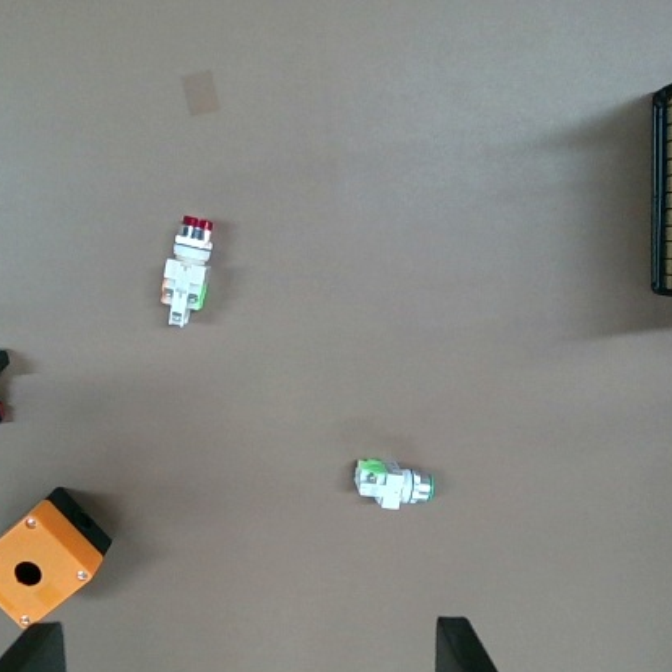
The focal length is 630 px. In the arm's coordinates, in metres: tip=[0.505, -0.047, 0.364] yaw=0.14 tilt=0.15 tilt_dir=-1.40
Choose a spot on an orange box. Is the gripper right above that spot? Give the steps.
Orange box: at (52, 551)
Where the gripper would land: (279, 364)
Error right in the picture ≈ -0.179 m
Error up in the picture ≈ -0.131 m
Picture right, in the arm's axes = (cos(yaw), sin(yaw)) = (cos(0.14), sin(0.14)) = (0.990, 0.140)
Picture up, in the arm's axes = (-sin(yaw), cos(yaw)) = (-0.140, 0.990)
Move = error right × picture right + error up × picture up = -0.179 × (0.990, 0.140) + (-0.131) × (-0.140, 0.990) = (-0.159, -0.155) m
Goal = tip + move = (0.505, -0.047) + (-0.159, -0.155) = (0.346, -0.202) m
Length of the move = √((-0.159)² + (-0.155)²) = 0.222 m
Lined up (within 0.02 m)? 0.222 ≥ 0.02, so no
